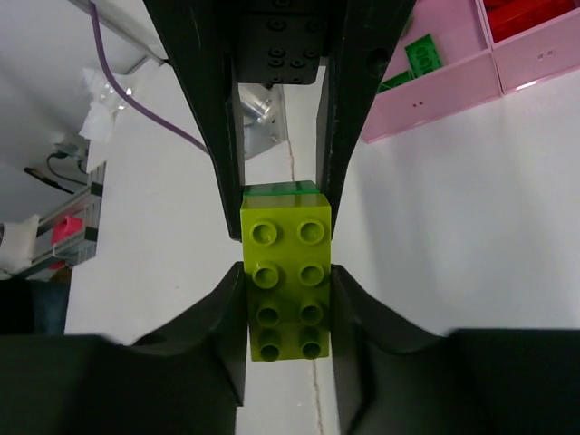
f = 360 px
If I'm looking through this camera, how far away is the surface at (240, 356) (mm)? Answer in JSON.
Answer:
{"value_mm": 110}
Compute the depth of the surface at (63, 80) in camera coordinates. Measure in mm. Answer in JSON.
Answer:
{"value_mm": 963}
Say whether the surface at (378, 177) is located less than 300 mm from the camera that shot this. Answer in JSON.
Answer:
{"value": false}
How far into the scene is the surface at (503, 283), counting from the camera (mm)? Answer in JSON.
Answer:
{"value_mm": 311}
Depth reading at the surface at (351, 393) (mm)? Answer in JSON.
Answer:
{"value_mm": 91}
